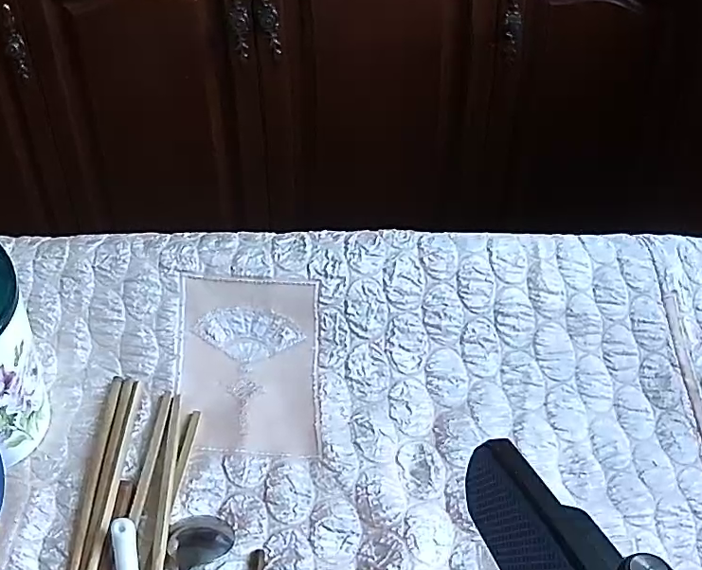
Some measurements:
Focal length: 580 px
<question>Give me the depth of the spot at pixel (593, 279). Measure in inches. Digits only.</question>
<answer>17.1</answer>
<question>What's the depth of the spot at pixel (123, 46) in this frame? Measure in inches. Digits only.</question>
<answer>34.0</answer>
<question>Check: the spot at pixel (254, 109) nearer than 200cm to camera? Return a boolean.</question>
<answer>True</answer>
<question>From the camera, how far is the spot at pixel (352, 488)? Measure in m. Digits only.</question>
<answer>0.342</answer>
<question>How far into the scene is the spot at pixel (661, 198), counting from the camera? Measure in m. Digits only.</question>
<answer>1.086</answer>
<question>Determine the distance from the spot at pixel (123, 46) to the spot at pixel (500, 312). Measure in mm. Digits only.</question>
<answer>771</answer>
